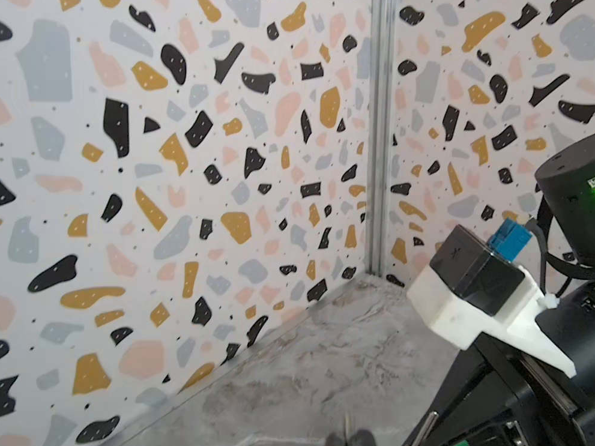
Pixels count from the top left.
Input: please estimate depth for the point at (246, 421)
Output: About 52.2 cm
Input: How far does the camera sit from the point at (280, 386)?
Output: About 57.2 cm
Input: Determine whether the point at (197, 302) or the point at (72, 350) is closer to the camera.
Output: The point at (72, 350)
